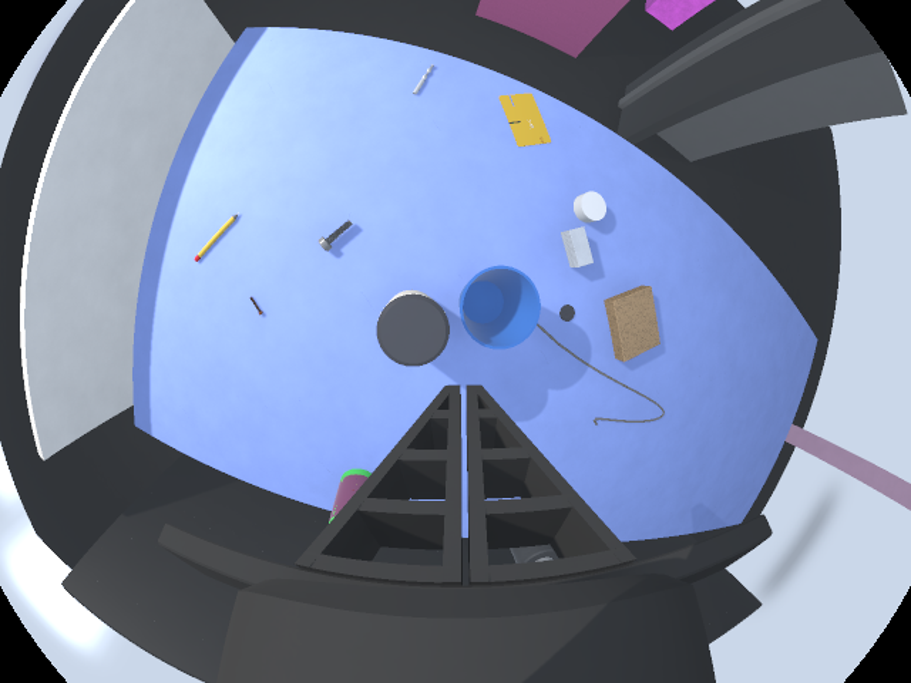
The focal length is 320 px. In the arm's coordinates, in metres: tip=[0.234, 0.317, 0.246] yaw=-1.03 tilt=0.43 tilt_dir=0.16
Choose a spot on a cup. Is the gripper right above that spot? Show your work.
Cup: pixel (500, 308)
Going straight down, the gripper lands at: (425, 318)
Error right in the image ≈ 0.103 m
Error up in the image ≈ -0.005 m (as if seen from straight overhead; perspective puts the point's pixel above the landing spot)
Image right, in the arm's axes = (cos(yaw), sin(yaw)) = (cos(-1.03), sin(-1.03)) = (0.515, -0.857)
Image up, in the arm's axes = (-sin(yaw), cos(yaw)) = (0.857, 0.515)
Move = error right · image right + error up · image up = 0.103 · (0.515, -0.857) + (-0.005) · (0.857, 0.515) = (0.049, -0.091) m
Goal = tip + move = (0.234, 0.317) + (0.049, -0.091) = (0.283, 0.226) m
Distance to move = √(0.049² + (-0.091)²) = 0.103 m
Lined up (within 0.02 m)? 0.103 ≥ 0.02, so no
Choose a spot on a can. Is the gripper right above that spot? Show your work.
Can: pixel (413, 329)
Going straight down, the gripper lands at: (425, 318)
Error right in the image ≈ -0.010 m
Error up in the image ≈ -0.009 m
Image right, in the arm's axes = (cos(yaw), sin(yaw)) = (cos(-1.03), sin(-1.03)) = (0.515, -0.857)
Image up, in the arm's axes = (-sin(yaw), cos(yaw)) = (0.857, 0.515)
Move = error right · image right + error up · image up = -0.010 · (0.515, -0.857) + (-0.009) · (0.857, 0.515) = (-0.013, 0.004) m
Goal = tip + move = (0.234, 0.317) + (-0.013, 0.004) = (0.221, 0.321) m
Distance to move = √((-0.013)² + 0.004²) = 0.014 m
Lined up (within 0.02 m)? 0.014 < 0.02, so yes
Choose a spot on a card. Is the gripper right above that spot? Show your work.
Card: pixel (524, 120)
Going straight down, the gripper lands at: (425, 318)
Error right in the image ≈ 0.149 m
Error up in the image ≈ 0.263 m
Image right, in the arm's axes = (cos(yaw), sin(yaw)) = (cos(-1.03), sin(-1.03)) = (0.515, -0.857)
Image up, in the arm's axes = (-sin(yaw), cos(yaw)) = (0.857, 0.515)
Move = error right · image right + error up · image up = 0.149 · (0.515, -0.857) + 0.263 · (0.857, 0.515) = (0.302, 0.008) m
Goal = tip + move = (0.234, 0.317) + (0.302, 0.008) = (0.536, 0.325) m
Distance to move = √(0.302² + 0.008²) = 0.302 m
Lined up (within 0.02 m)? 0.302 ≥ 0.02, so no
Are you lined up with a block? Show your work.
Block: pixel (577, 248)
Going straight down, the gripper lands at: (425, 318)
Error right in the image ≈ 0.204 m
Error up in the image ≈ 0.073 m
Image right, in the arm's axes = (cos(yaw), sin(yaw)) = (cos(-1.03), sin(-1.03)) = (0.515, -0.857)
Image up, in the arm's axes = (-sin(yaw), cos(yaw)) = (0.857, 0.515)
Move = error right · image right + error up · image up = 0.204 · (0.515, -0.857) + 0.073 · (0.857, 0.515) = (0.168, -0.137) m
Goal = tip + move = (0.234, 0.317) + (0.168, -0.137) = (0.402, 0.180) m
Distance to move = √(0.168² + (-0.137)²) = 0.217 m
Lined up (within 0.02 m)? 0.217 ≥ 0.02, so no
